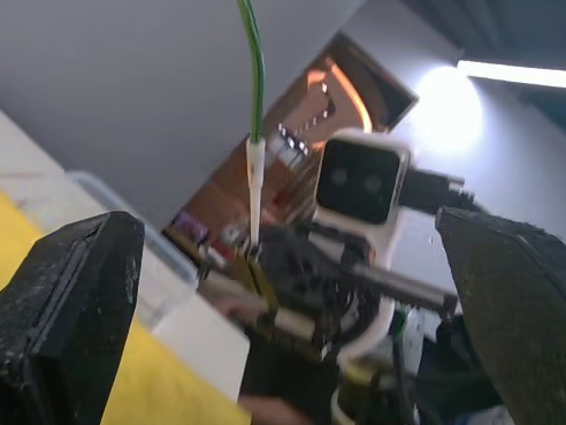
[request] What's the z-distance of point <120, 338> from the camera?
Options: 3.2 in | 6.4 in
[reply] 3.2 in
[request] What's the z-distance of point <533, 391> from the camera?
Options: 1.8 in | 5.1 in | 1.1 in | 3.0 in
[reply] 3.0 in
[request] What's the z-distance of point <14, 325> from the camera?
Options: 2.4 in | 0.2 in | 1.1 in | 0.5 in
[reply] 2.4 in
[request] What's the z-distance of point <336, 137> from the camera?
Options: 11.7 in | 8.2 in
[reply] 8.2 in
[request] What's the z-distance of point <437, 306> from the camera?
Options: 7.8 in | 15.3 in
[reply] 7.8 in
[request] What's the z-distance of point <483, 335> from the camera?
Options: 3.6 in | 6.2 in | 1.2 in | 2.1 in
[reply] 3.6 in
